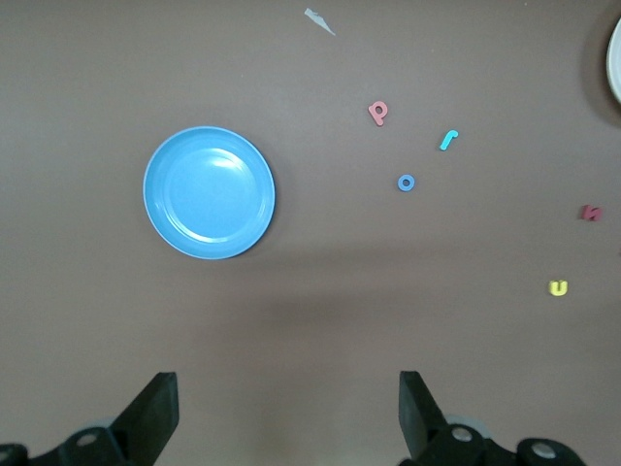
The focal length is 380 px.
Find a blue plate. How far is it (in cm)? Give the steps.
Location: (208, 188)
Edge pixels: (209, 126), (209, 258)
Apparent size = 258 - 126 = 132 px
True size ≈ 19.8 cm
Distance = focal length × true size / apparent size = 380 × 19.8 / 132 = 57.0 cm
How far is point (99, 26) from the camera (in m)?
0.540
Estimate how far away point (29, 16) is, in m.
0.539
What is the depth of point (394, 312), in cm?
61.4
